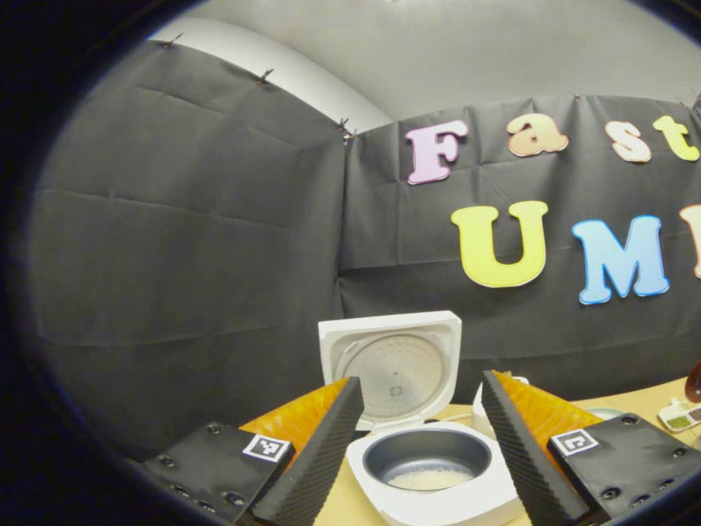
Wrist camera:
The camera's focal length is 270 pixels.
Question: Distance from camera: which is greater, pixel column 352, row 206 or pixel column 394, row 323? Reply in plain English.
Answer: Looks like pixel column 352, row 206.

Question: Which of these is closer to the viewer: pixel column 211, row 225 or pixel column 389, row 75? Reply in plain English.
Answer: Pixel column 211, row 225 is closer to the camera.

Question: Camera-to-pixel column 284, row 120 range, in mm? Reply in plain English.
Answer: I'd say 1049 mm.

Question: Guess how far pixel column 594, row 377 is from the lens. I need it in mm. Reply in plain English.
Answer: Close to 512 mm.

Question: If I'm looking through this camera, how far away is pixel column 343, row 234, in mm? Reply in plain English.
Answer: Somewhere near 1277 mm.

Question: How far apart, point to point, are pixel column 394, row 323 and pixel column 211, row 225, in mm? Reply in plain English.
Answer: My estimate is 698 mm.

